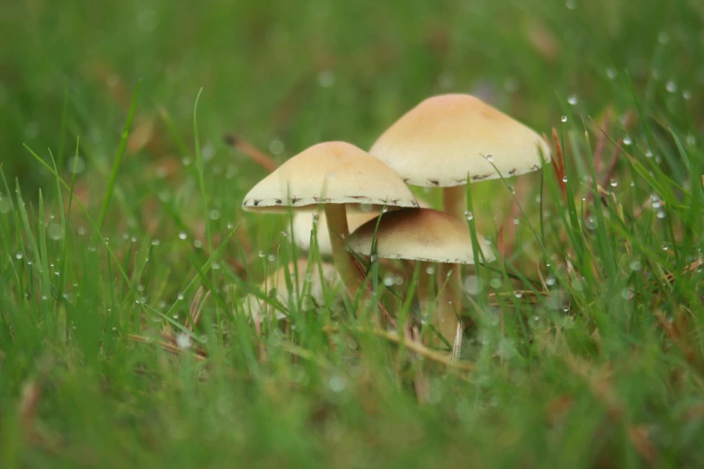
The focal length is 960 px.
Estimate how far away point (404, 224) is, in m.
0.22
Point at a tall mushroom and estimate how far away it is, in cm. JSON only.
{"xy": [458, 150], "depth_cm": 21.3}
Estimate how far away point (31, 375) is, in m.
0.18
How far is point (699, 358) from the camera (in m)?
0.18
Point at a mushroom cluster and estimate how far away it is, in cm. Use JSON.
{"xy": [388, 197], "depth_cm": 20.2}
